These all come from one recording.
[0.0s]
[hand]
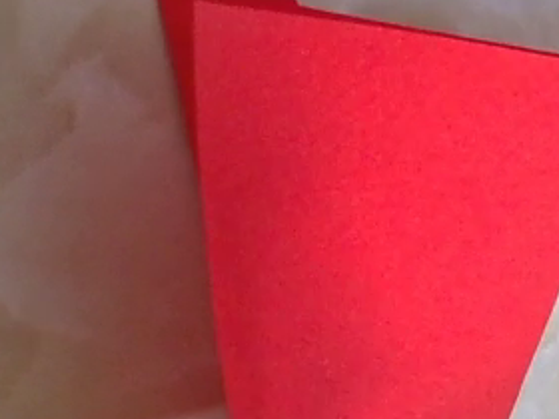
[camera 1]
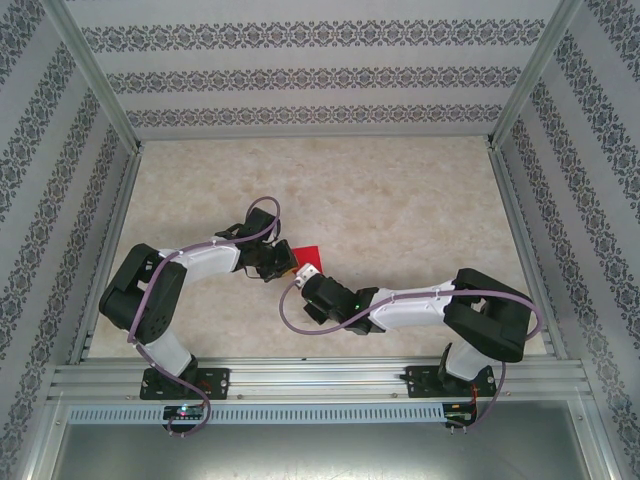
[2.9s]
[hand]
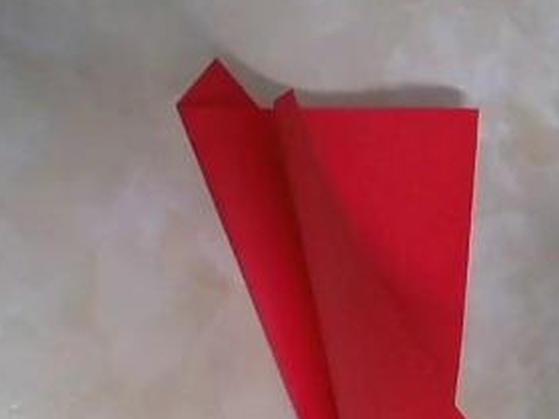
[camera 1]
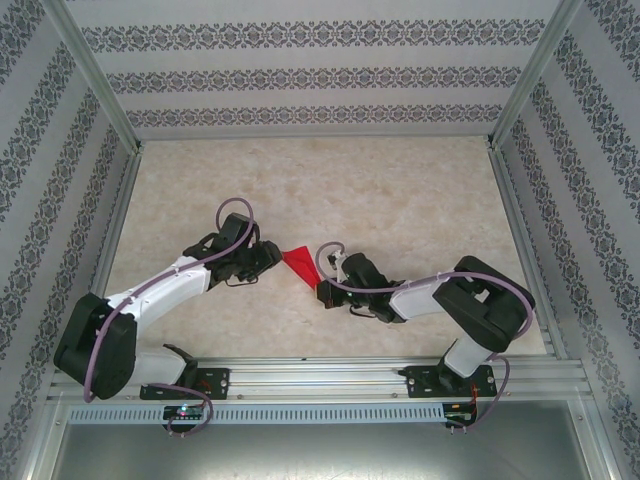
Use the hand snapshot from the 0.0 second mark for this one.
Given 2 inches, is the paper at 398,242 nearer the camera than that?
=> no
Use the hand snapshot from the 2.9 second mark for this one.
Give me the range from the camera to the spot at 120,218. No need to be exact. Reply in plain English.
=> The z-distance from the camera to the spot at 120,218 is 6 inches.
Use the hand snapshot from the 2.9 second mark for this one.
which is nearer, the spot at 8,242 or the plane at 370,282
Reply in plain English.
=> Checking the spot at 8,242 against the plane at 370,282, the one with less depth is the spot at 8,242.
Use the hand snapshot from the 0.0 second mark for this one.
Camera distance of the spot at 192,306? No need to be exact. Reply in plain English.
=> The camera sees the spot at 192,306 at a depth of 4 inches.
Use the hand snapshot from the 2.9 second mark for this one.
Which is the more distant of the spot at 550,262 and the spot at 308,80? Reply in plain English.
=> Given the spot at 550,262 and the spot at 308,80, the farther one from the lens is the spot at 550,262.
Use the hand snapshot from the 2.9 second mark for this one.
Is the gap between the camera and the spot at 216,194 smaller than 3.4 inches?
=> no
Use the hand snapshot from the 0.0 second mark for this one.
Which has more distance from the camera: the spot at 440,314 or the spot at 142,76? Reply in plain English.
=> Of the spot at 142,76 and the spot at 440,314, the one with the larger depth is the spot at 440,314.
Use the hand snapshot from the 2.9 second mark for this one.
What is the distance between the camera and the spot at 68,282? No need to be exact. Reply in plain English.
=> From where the picture was taken, the spot at 68,282 is about 6 inches away.
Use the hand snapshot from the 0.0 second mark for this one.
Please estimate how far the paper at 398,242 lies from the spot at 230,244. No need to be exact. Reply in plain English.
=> The actual distance between the paper at 398,242 and the spot at 230,244 is close to 1 inch.
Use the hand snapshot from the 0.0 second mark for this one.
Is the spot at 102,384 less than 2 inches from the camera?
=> no
